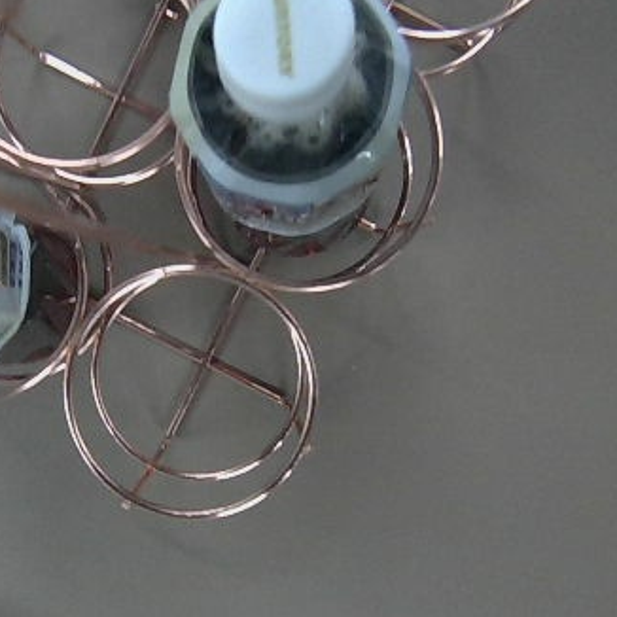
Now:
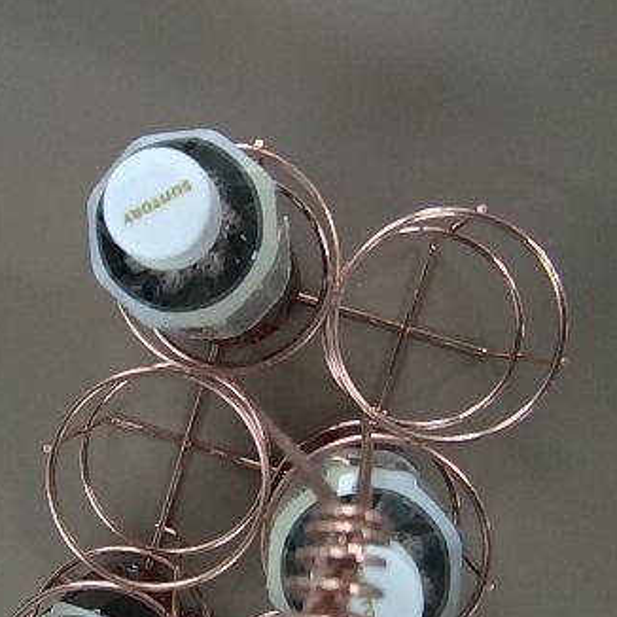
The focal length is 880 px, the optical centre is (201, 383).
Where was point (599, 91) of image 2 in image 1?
out of view
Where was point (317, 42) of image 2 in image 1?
out of view
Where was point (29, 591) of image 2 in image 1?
out of view
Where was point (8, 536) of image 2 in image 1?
out of view
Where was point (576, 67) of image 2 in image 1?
out of view
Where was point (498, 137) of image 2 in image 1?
out of view
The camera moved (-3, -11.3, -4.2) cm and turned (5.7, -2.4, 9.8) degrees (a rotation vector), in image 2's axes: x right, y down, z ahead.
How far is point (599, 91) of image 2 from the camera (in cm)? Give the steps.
Match in image 1: out of view, so can't triangulate
Depth ≈ 42.7 cm
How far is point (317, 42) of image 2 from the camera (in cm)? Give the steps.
Match in image 1: out of view, so can't triangulate
Depth ≈ 43.6 cm
